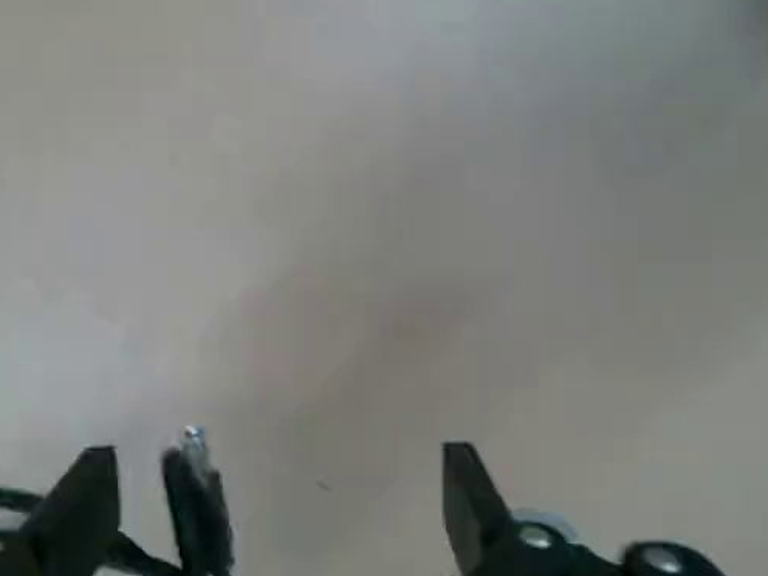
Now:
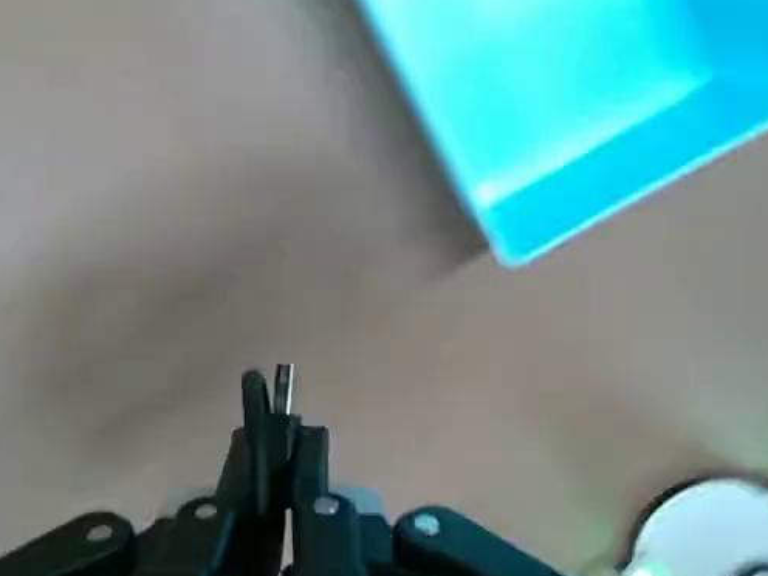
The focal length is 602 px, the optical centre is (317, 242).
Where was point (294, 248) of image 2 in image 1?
[576, 20]
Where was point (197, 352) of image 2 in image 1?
[453, 208]
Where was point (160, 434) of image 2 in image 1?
[415, 344]
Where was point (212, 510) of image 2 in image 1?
on the gripper
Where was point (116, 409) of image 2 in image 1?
[350, 314]
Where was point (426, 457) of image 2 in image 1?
out of view
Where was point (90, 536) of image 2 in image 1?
on the gripper
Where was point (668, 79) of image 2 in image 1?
out of view
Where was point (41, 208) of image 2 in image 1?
[217, 36]
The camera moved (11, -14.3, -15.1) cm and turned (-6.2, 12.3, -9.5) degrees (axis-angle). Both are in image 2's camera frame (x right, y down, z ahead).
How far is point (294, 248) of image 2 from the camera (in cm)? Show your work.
Same point in image 1: (576, 20)
Lens distortion: small
With the camera's turn undone = (576, 20) rotated by (6.2, -12.3, 9.5) degrees = (478, -3)
Parallax in y = -3 - 248 = -251 px
Pixels from centre = -3 - 242 = -245 px
Depth = (focal length × move down - pixels from centre × move ahead) / parallax = (602 × (-14.3) - (-245) × (-15.1)) / (-251) = (-8608.6 - 3699.5) / (-251) = -12308.1 / (-251) = 49.0 cm
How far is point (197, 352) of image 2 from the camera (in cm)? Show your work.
Same point in image 1: (453, 208)
Lens distortion: small
With the camera's turn undone = (453, 208) rotated by (6.2, -12.3, 9.5) degrees = (332, 156)
Parallax in y = 156 - 352 = -196 px
Pixels from centre = 156 - 242 = -86 px
Depth = (focal length × move down - pixels from centre × move ahead) / parallax = (602 × (-14.3) - (-86) × (-15.1)) / (-196) = (-8608.6 - 1298.6) / (-196) = -9907.2 / (-196) = 50.5 cm
